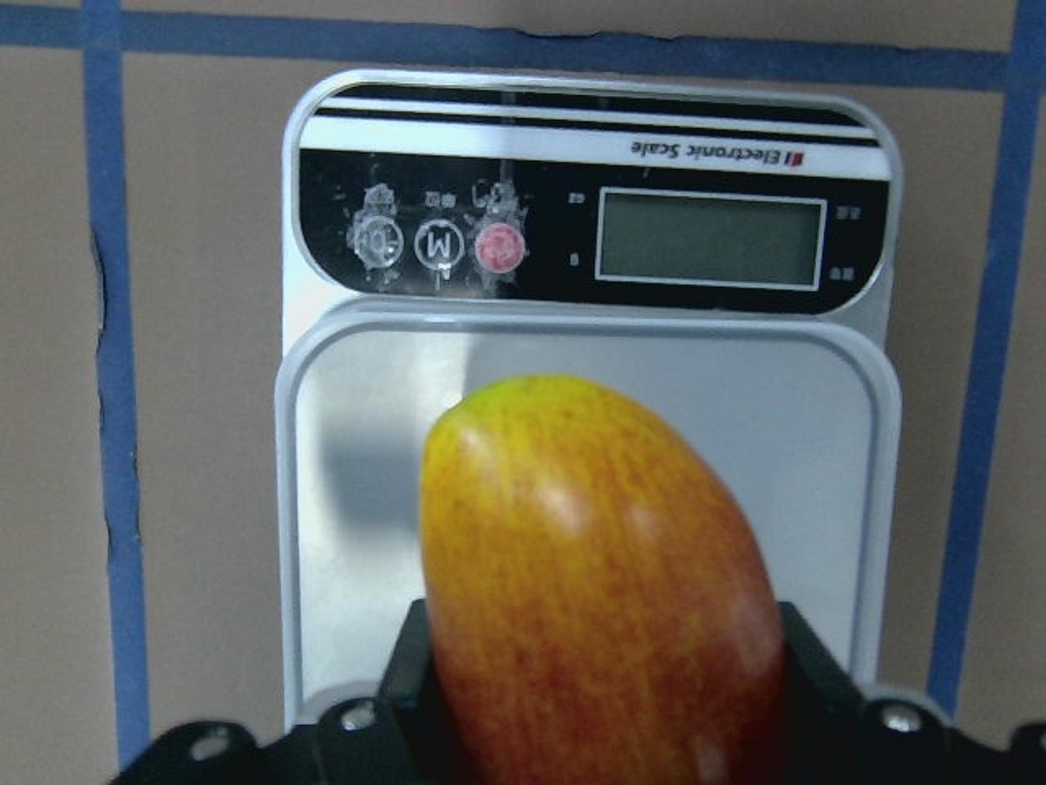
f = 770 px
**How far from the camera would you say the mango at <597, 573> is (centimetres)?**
approx. 11.6 cm

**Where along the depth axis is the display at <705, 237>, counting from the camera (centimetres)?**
approx. 18.1 cm

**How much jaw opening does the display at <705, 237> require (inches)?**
approx. 0.8 in

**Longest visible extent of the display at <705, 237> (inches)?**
approx. 2.1 in

